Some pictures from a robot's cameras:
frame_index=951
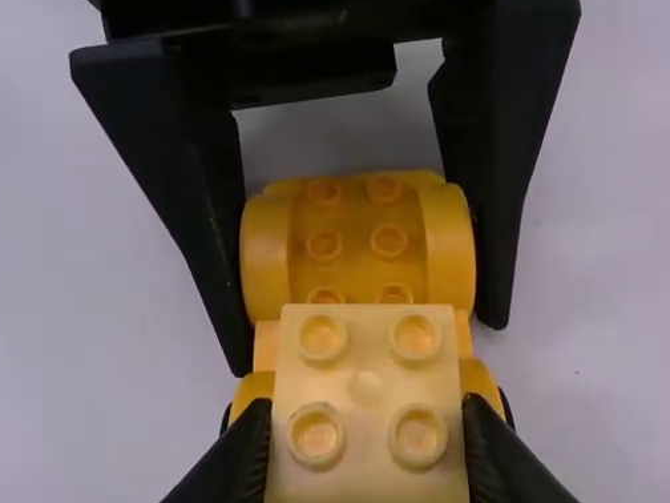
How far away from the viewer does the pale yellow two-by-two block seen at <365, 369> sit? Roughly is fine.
92 millimetres
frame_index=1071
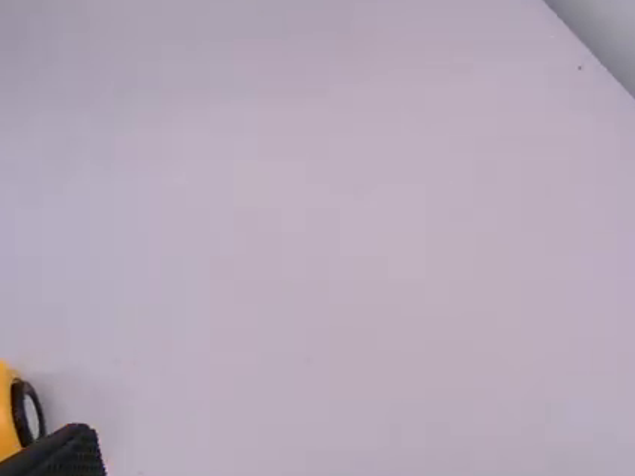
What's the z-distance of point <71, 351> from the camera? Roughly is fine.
248 millimetres
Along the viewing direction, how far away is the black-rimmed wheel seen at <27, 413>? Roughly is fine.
225 millimetres
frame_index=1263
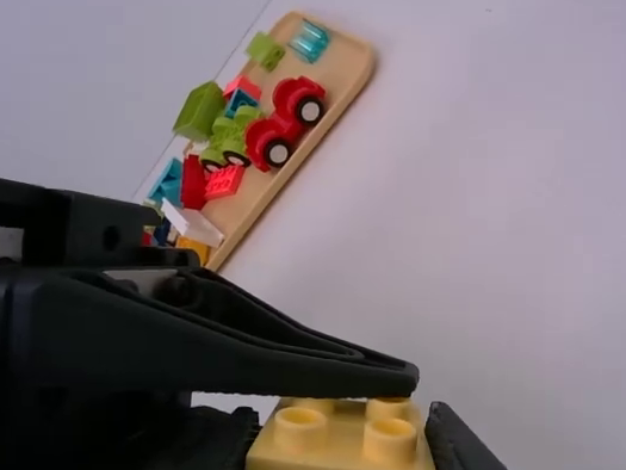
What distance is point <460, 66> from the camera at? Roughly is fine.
334 millimetres
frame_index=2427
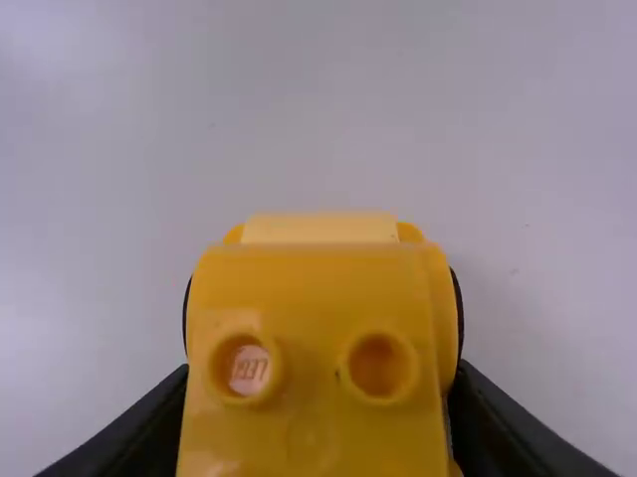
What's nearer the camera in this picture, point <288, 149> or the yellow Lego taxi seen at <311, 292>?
the yellow Lego taxi seen at <311, 292>
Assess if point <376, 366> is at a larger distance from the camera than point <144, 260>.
no
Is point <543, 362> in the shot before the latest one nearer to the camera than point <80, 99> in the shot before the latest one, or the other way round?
point <543, 362> in the shot before the latest one
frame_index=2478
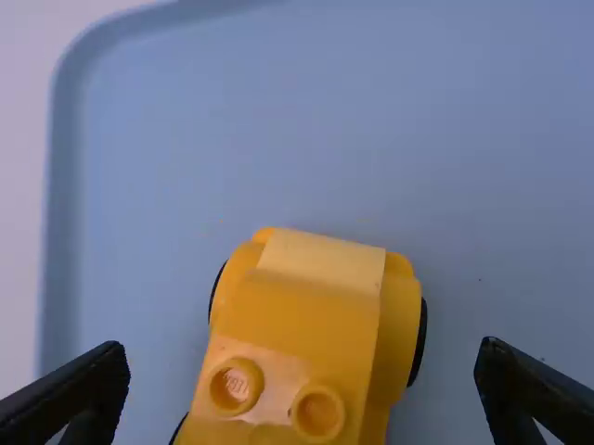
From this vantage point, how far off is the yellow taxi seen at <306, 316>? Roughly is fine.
81 millimetres
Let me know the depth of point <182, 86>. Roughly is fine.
161 millimetres
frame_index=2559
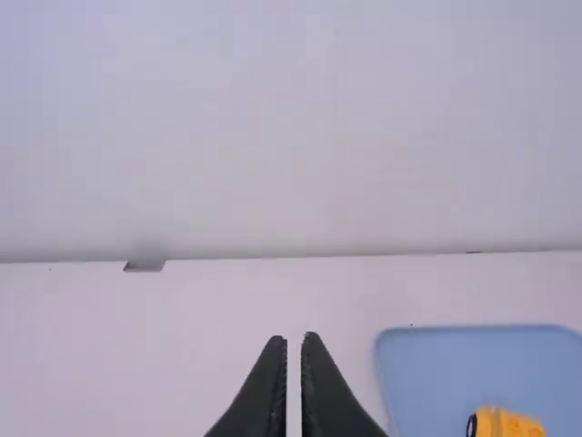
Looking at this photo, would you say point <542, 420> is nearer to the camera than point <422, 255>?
yes
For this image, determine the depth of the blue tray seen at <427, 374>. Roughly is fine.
411 millimetres
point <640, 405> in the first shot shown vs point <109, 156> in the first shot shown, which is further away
point <109, 156> in the first shot shown
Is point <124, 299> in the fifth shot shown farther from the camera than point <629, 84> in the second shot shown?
no
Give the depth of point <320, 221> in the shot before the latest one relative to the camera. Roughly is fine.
135 millimetres
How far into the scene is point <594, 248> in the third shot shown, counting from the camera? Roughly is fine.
207 millimetres
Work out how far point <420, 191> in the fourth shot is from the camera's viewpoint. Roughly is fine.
124 millimetres
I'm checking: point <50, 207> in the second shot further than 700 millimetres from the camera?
no
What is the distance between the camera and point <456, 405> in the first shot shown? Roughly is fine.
88 millimetres
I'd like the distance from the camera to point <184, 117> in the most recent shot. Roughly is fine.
521 millimetres
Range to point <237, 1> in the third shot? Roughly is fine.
710 millimetres
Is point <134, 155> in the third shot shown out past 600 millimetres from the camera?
yes
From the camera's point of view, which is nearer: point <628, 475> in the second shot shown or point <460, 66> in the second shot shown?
point <628, 475> in the second shot shown
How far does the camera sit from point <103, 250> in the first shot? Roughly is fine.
163 millimetres
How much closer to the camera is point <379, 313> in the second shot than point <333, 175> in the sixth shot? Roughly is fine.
298 millimetres
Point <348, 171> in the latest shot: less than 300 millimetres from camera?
no
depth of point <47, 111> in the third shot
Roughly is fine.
688 millimetres
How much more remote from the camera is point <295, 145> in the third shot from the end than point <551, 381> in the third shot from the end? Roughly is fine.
33 millimetres
